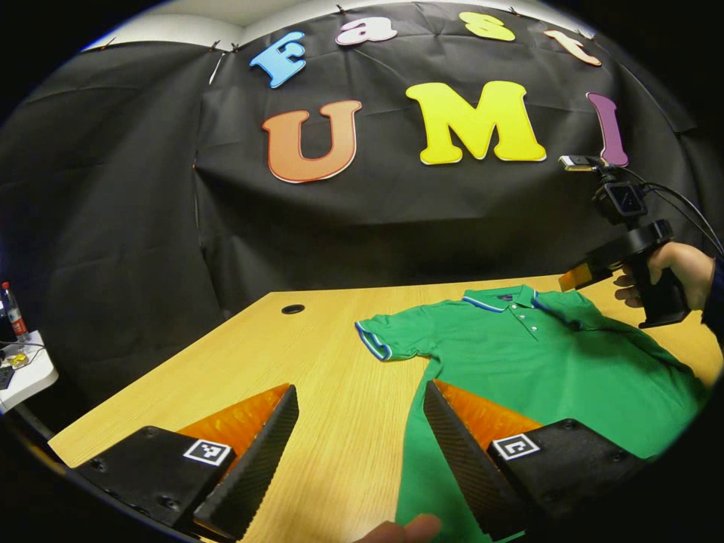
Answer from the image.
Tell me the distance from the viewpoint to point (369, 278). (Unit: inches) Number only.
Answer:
25.3
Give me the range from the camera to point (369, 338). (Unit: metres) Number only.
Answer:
0.356
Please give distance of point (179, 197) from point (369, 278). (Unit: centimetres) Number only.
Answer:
68.1
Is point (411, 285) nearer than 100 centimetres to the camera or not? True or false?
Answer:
true
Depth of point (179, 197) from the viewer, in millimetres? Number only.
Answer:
582
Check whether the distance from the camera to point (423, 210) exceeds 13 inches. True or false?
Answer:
true
